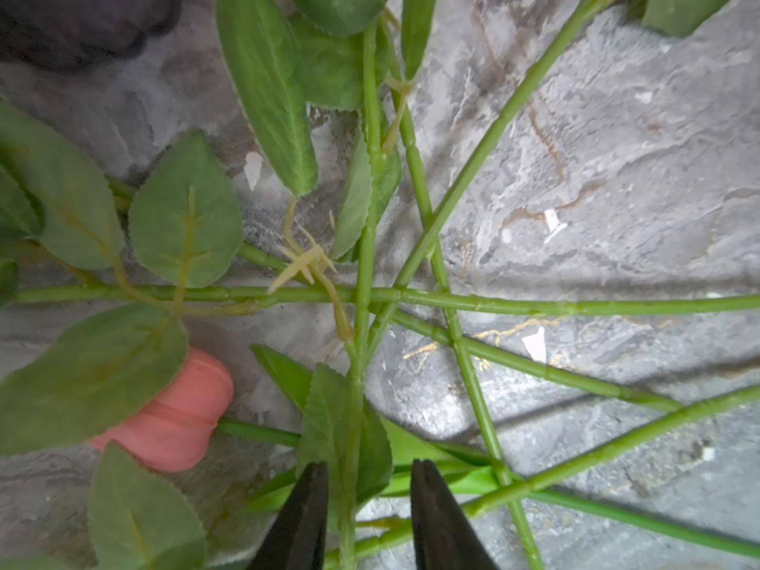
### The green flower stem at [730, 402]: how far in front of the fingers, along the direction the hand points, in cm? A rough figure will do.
About 4cm

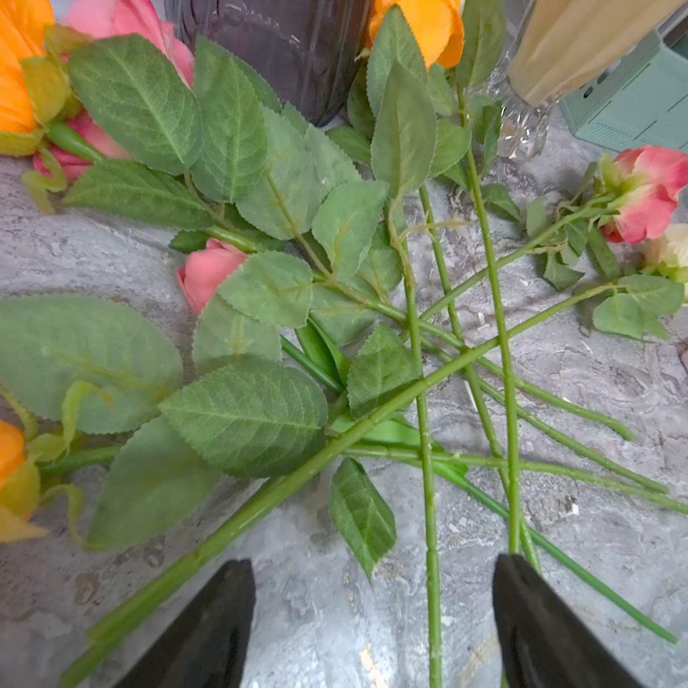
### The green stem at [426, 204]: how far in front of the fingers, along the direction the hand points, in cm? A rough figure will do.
About 20cm

